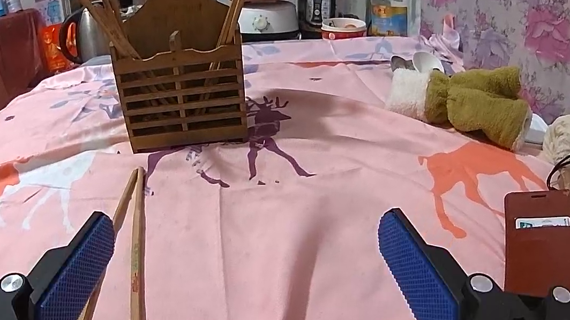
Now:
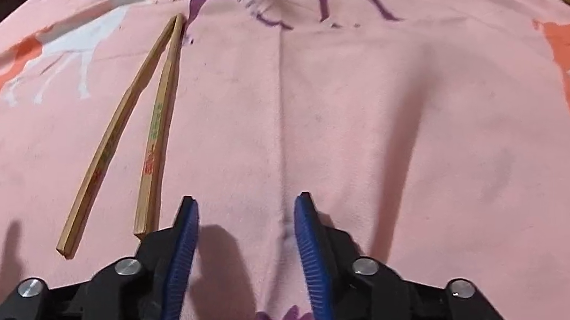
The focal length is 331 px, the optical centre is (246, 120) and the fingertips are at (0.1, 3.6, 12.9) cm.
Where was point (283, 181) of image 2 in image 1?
[225, 296]
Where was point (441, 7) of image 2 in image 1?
[343, 159]
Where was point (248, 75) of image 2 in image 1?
[198, 224]
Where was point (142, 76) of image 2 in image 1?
[117, 220]
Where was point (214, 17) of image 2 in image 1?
[168, 173]
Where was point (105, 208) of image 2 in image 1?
[104, 315]
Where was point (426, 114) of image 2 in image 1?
[322, 247]
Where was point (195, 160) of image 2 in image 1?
[166, 285]
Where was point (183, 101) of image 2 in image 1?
[151, 242]
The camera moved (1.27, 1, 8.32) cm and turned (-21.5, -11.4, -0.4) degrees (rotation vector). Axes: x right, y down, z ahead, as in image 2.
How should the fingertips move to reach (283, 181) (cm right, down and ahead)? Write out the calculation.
In image 1: (225, 296)
Lens distortion: too large to triangulate
Depth: about 13.6 cm
Right of the camera = (x - centre x) * depth / focal length = (283 - 246) * 13.6 / 331 = 1.5 cm
Down from the camera = (y - centre y) * depth / focal length = (181 - 120) * 13.6 / 331 = 2.5 cm
From the fingertips = (right, down, depth) - fingertips = (1.5, 2.5, 13.6) - (0.1, 3.6, 12.9) = (1.4, -1.1, 0.7) cm
Between the fingers? maybe
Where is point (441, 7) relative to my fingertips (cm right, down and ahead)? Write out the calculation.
In image 1: (343, 159)
Lens distortion: too large to triangulate
Depth: about 20.9 cm
Right of the camera: about 14.8 cm
Down from the camera: about -8.7 cm
From the fingertips = (right, down, depth) - fingertips = (14.8, -8.7, 20.9) - (0.1, 3.6, 12.9) = (14.7, -12.3, 8.0) cm
Between the fingers? no
